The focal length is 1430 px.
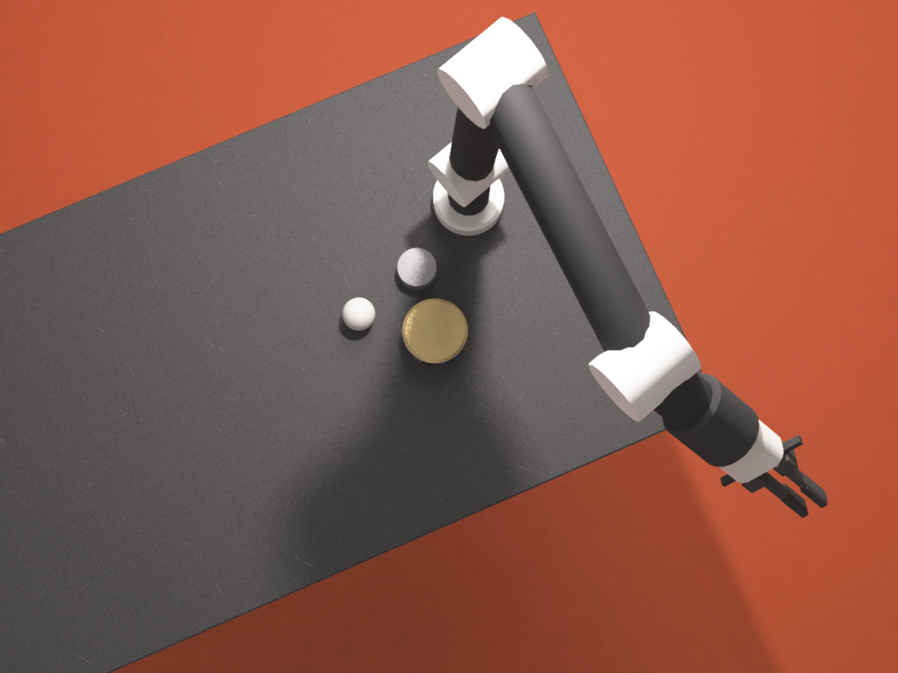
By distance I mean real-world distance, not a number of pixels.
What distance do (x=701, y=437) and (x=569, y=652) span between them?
1.355m

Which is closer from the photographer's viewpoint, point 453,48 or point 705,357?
point 453,48

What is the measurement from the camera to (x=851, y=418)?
2.688 m

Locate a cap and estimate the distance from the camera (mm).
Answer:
[417,268], 1863 mm

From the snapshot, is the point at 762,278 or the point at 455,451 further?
the point at 762,278

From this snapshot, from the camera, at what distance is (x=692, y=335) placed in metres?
2.710

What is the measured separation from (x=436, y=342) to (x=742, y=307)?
105.2cm

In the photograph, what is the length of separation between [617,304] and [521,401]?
1.864 ft

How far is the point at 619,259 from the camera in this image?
132.6 centimetres

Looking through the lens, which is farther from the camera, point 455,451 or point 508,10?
point 508,10

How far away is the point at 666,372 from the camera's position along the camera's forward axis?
1.307 meters

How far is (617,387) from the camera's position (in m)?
1.301

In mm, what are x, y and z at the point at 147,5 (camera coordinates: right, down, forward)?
(-594, -651, 2805)

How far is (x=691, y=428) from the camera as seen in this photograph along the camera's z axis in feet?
4.437

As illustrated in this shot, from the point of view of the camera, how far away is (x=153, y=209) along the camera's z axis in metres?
1.902

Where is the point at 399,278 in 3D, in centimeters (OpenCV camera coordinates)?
(-6.5, -7.7, 188.3)

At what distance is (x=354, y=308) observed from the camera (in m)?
1.840

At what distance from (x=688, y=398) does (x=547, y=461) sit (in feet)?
1.756

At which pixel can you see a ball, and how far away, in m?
(358, 313), 1.838 m
